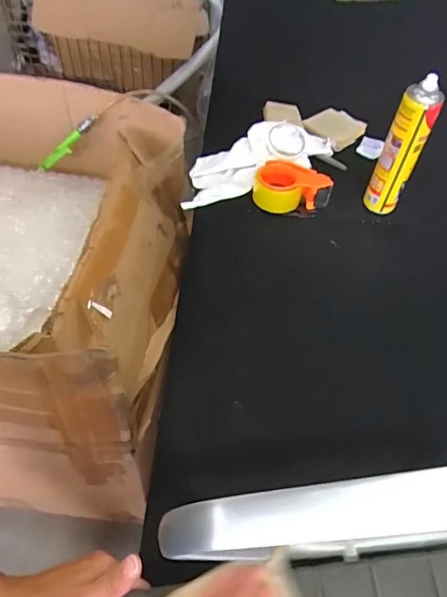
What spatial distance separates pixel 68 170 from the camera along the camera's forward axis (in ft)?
3.618

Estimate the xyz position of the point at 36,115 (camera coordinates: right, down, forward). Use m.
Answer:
(-0.413, -0.403, 1.011)

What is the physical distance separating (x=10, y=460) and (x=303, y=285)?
2.001 ft

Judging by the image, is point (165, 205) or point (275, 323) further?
point (165, 205)

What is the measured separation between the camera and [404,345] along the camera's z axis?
0.783 meters

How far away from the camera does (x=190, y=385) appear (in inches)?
32.64

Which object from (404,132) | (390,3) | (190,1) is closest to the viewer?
(404,132)

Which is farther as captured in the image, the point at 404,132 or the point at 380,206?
the point at 380,206

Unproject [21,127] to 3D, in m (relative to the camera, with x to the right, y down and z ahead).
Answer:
(-0.462, -0.390, 1.047)

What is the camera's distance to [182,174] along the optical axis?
1.058 metres

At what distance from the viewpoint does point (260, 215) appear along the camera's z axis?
3.078ft

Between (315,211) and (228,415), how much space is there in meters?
0.445

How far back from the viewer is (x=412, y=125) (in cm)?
79.2

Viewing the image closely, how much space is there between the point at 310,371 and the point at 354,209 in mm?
360

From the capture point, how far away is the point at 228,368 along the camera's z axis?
0.823m

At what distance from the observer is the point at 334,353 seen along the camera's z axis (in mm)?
795

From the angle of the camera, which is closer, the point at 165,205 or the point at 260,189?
the point at 260,189

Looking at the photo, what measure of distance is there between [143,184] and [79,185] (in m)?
0.192

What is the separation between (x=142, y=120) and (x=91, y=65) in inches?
62.30

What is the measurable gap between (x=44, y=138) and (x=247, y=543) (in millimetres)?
1077

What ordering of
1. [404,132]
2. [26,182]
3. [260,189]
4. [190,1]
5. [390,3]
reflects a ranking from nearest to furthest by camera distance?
1. [404,132]
2. [260,189]
3. [26,182]
4. [390,3]
5. [190,1]

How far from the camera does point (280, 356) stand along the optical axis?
0.809 m

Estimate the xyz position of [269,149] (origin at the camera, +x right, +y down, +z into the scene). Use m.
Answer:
(0.100, -0.319, 0.983)
